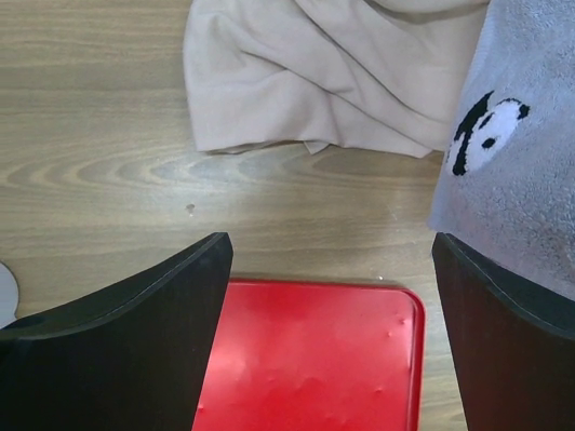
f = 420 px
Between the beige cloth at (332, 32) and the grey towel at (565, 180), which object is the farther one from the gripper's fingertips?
The beige cloth.
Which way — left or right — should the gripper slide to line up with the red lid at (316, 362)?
Left.
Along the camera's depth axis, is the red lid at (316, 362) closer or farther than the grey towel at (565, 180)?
Farther.
